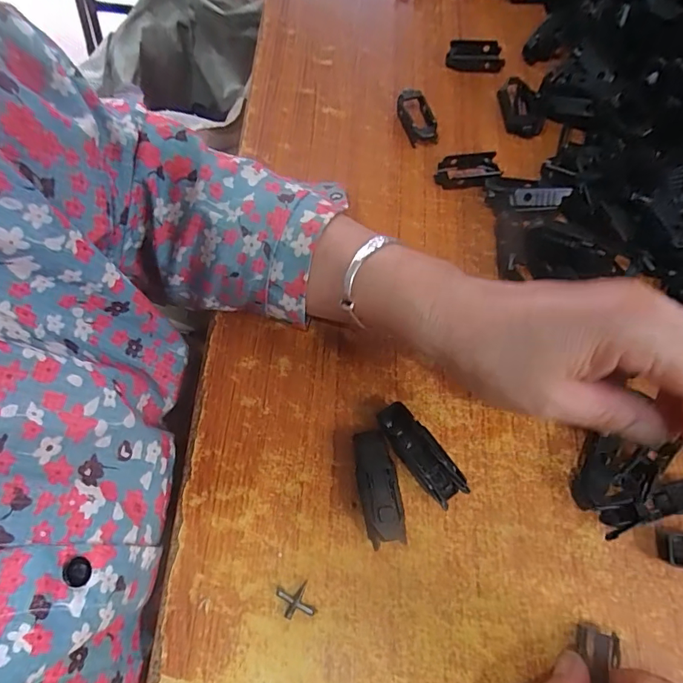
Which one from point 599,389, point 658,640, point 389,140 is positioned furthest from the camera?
point 389,140

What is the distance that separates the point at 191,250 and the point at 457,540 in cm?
23.0

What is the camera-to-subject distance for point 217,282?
276mm

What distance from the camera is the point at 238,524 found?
254mm

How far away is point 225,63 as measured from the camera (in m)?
0.701

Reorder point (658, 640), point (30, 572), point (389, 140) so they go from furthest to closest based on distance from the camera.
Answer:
point (389, 140), point (658, 640), point (30, 572)

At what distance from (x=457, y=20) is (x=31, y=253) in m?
0.442

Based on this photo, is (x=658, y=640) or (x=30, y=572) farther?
(x=658, y=640)

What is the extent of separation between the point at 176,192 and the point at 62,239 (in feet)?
0.290

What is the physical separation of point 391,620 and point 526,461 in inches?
4.93

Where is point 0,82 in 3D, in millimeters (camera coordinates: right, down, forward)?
(-129, -97, 184)

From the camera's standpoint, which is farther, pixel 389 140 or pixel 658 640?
pixel 389 140

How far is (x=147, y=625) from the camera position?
0.242 m

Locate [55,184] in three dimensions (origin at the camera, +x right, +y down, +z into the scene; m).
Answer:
(-0.124, -0.066, 0.205)

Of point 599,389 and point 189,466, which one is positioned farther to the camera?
point 189,466

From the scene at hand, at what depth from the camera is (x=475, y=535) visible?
0.839 ft

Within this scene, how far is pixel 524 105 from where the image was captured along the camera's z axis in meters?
0.410

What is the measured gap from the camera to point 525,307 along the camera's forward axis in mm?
211

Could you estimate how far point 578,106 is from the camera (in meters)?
0.389

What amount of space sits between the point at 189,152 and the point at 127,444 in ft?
0.548

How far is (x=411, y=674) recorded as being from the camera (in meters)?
0.223

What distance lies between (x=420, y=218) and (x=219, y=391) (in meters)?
0.200

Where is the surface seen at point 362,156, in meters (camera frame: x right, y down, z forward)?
(0.016, -0.145, 0.384)
